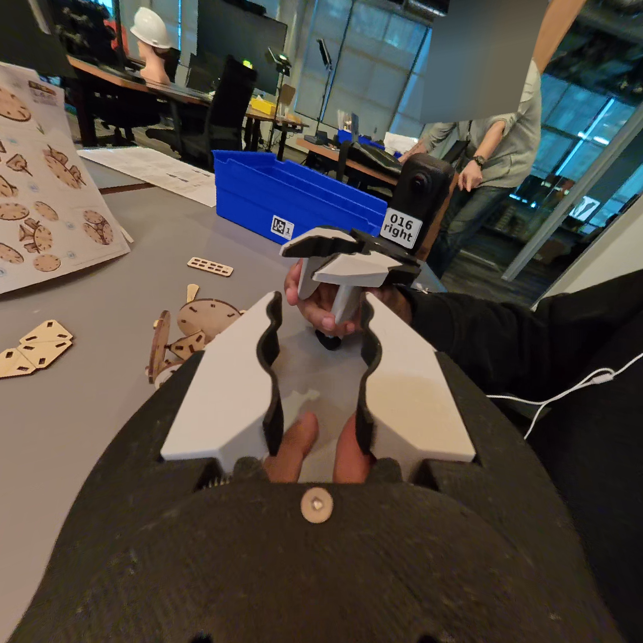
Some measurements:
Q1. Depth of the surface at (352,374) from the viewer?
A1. 290 millimetres

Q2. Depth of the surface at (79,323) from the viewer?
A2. 232 millimetres

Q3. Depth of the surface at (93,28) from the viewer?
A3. 1631 millimetres

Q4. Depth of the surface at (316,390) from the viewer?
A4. 257 millimetres

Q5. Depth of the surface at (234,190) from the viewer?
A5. 459 millimetres

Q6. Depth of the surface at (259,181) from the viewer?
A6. 432 millimetres

